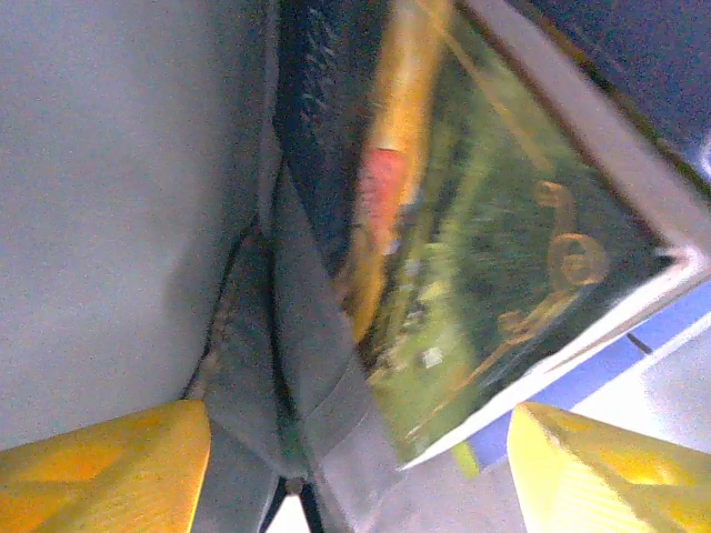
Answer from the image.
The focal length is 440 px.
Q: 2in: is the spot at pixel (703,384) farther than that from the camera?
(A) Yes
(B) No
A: A
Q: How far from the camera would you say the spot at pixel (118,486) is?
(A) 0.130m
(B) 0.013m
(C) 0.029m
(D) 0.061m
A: D
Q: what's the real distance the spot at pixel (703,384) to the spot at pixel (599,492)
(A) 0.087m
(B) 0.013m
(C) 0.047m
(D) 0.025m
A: A
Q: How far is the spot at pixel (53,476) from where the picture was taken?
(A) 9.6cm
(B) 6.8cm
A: B
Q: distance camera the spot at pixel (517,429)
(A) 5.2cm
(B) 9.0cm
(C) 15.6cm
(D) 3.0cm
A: B
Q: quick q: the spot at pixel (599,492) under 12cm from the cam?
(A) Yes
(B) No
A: A
